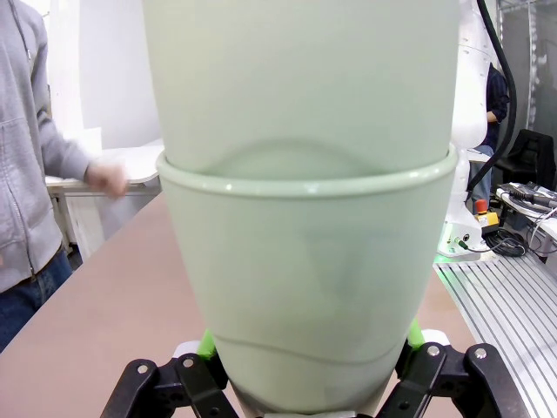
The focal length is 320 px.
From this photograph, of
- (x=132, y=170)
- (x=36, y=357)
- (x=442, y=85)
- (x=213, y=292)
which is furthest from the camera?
(x=132, y=170)

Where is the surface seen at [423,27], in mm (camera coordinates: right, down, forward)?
(25, -32, 43)

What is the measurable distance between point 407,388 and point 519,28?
14.308 ft

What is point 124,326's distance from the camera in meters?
0.357

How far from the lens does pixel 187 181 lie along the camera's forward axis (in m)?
0.060

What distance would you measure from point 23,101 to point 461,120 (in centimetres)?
85.3

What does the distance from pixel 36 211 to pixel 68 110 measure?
5.484 ft

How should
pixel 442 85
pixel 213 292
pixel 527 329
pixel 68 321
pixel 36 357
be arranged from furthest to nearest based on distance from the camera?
pixel 527 329
pixel 68 321
pixel 36 357
pixel 213 292
pixel 442 85

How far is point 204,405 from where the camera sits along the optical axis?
0.074 metres

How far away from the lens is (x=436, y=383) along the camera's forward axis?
7.8 cm

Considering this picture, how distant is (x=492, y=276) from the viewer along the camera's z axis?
0.672m

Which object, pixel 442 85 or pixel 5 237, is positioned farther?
pixel 5 237

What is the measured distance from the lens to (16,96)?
36.0 centimetres

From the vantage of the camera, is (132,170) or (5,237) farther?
(132,170)

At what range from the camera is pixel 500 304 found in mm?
567

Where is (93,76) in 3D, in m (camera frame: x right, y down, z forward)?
(-1.227, -0.917, 1.705)

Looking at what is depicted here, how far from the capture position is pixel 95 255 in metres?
0.516

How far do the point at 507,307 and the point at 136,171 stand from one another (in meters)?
1.225

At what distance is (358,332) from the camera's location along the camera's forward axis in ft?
0.234

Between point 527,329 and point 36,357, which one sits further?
point 527,329

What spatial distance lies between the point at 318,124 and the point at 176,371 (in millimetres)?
88

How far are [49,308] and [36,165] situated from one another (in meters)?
0.251

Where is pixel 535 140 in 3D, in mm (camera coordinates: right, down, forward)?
(2310, -664, 2112)
